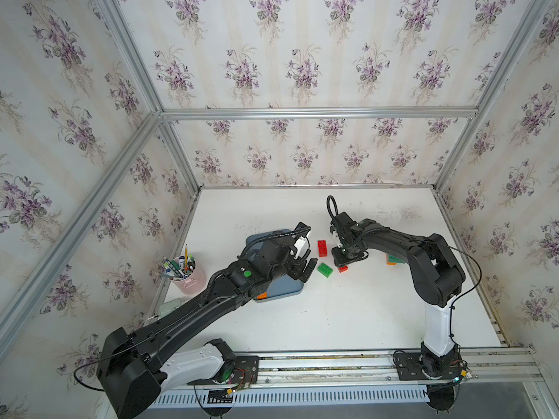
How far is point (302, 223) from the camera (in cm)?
66.9
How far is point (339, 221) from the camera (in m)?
0.81
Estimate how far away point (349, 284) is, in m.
0.93
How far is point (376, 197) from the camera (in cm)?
127.2
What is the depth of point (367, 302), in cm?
88.8
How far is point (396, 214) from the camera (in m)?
1.14
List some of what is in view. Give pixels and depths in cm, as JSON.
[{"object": "blue-grey plastic tray", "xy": [282, 285], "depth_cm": 91.1}, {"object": "long red lego brick tilted", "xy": [322, 247], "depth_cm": 100.7}, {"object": "green lego brick", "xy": [323, 269], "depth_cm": 94.4}]
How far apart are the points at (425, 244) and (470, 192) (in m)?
0.67
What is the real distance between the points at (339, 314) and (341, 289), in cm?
9.0
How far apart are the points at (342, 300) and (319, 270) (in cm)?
13.5
